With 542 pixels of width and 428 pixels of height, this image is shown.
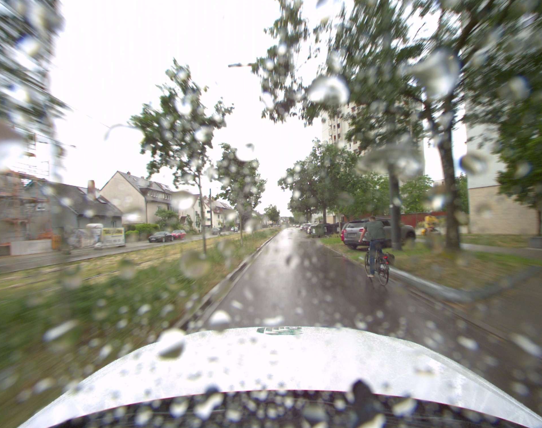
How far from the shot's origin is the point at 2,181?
988 inches

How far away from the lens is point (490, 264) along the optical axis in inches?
265

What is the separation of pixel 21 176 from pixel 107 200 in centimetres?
2534

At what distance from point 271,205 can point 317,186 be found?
1195 inches

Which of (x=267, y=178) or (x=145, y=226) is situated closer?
(x=267, y=178)

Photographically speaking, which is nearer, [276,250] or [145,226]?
[276,250]

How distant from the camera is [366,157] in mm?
9857

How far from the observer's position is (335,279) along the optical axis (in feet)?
23.8

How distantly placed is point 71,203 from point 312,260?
34.5 meters

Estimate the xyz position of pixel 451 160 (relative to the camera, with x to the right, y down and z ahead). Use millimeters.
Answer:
(4799, -1416, 7319)

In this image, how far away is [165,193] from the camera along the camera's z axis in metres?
57.5

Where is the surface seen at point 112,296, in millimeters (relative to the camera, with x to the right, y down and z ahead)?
(-2859, 1474, 4973)

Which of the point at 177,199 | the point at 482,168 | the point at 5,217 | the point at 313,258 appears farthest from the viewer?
the point at 177,199

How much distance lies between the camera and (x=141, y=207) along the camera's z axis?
48.2m

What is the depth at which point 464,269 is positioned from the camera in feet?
21.2

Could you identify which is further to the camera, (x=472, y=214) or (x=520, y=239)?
(x=472, y=214)

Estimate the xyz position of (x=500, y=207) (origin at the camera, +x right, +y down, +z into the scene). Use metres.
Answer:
(14.31, -0.37, 17.00)

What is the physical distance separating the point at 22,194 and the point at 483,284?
3538 centimetres

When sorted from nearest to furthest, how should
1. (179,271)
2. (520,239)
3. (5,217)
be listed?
(179,271) < (520,239) < (5,217)

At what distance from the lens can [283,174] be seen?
1267 inches

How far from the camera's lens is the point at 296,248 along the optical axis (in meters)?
16.7

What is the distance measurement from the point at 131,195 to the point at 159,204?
6.05 m

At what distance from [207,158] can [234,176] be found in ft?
23.3
